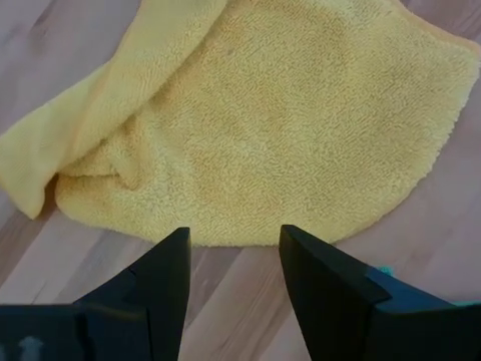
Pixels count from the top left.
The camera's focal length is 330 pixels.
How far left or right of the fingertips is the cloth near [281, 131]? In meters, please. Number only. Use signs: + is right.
0.040
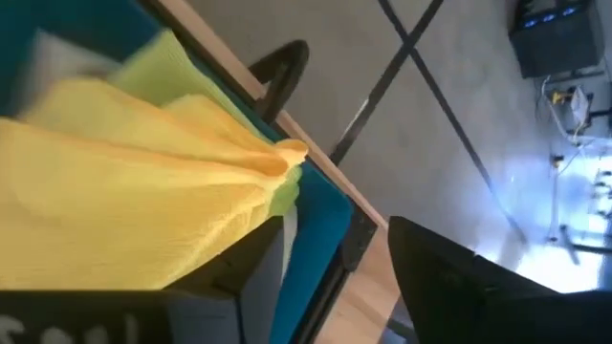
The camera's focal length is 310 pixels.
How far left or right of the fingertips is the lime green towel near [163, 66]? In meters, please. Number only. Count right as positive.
-0.093
